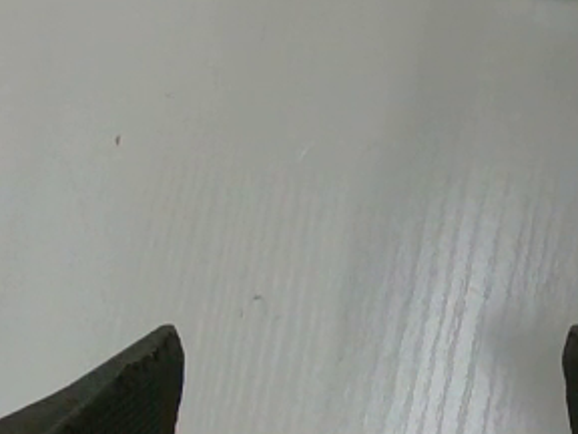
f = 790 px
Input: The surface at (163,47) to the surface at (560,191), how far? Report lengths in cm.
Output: 14.9 cm
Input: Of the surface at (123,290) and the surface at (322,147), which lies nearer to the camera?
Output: the surface at (322,147)
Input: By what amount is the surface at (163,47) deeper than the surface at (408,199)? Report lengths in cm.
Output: 5.8 cm
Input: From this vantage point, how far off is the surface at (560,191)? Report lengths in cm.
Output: 19.8 cm
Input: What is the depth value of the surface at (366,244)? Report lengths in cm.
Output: 22.8 cm
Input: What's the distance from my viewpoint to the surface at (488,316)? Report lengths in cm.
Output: 20.5 cm
